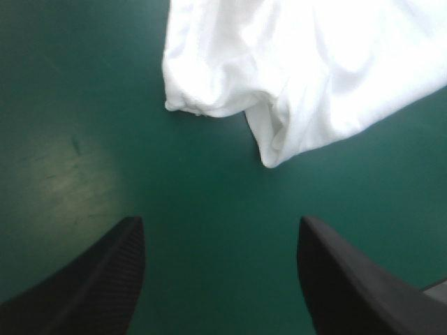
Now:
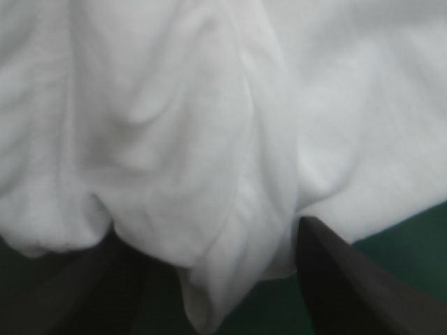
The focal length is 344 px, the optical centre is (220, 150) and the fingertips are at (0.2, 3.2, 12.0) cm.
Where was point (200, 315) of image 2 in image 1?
[272, 157]
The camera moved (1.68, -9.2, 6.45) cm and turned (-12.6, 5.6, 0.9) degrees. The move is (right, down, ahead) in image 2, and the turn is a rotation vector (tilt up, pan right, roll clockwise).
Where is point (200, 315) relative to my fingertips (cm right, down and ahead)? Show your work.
Match in image 1: (272, 157)
Lens distortion: small
Corrected for the turn = (272, 157) rotated by (12.6, -5.6, -0.9) degrees = (238, 80)
Shift in y = 80 - 315 = -235 px
Pixels from centre = 80 - 150 = -70 px
Depth = (focal length * move down - pixels from centre * move ahead) / shift = (344 * (-9.2) - (-70) * 6.45) / (-235) = (-3164.8 - (-451.5)) / (-235) = -2713.3 / (-235) = 11.5 cm
Right of the camera = (x - centre x) * depth / focal length = (200 - 220) * 11.5 / 344 = -0.7 cm
Down from the camera = (y - centre y) * depth / focal length = (315 - 150) * 11.5 / 344 = 5.5 cm
Offset = (right, down, depth) - fingertips = (-0.7, 5.5, 11.5) - (0.2, 3.2, 12.0) = (-0.9, 2.3, -0.5) cm
If I closed now, would that point be between the fingertips? no
